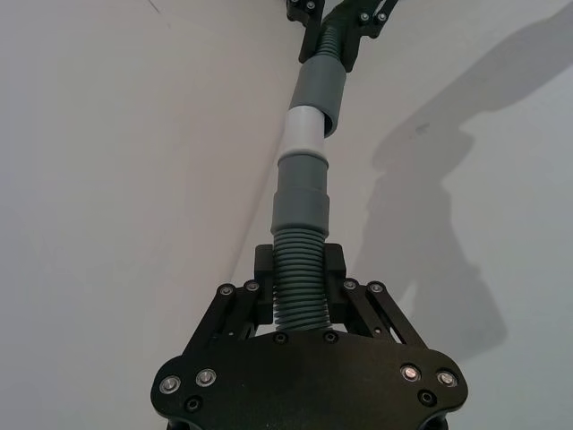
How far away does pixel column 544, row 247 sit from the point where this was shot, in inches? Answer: 10.1 inches
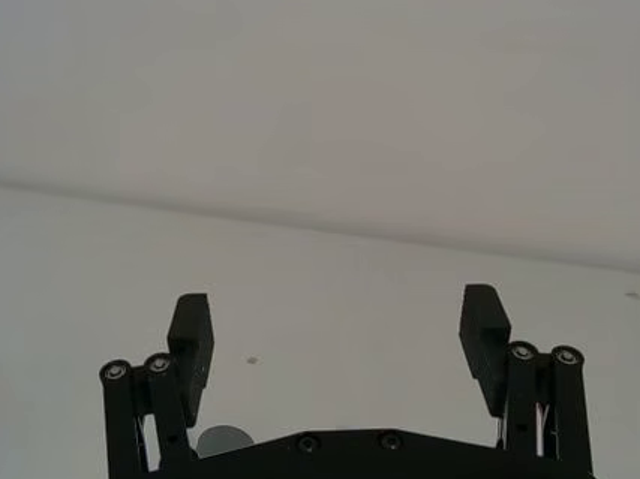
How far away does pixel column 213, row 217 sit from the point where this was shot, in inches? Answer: 19.1 inches
